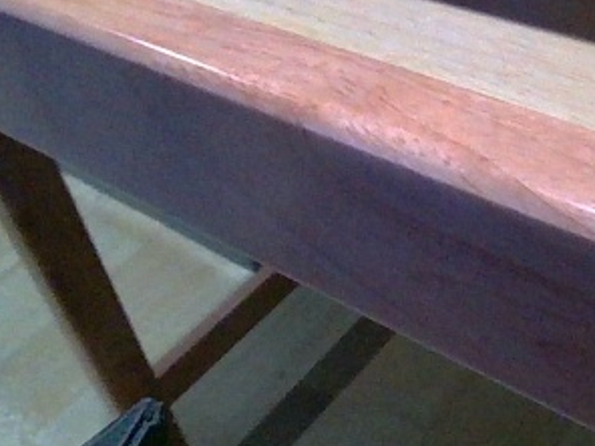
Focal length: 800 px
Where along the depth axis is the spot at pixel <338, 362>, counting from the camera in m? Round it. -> 1.00
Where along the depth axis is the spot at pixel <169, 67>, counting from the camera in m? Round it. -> 0.16
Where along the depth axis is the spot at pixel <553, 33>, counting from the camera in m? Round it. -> 0.17
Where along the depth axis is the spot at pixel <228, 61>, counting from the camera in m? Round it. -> 0.15
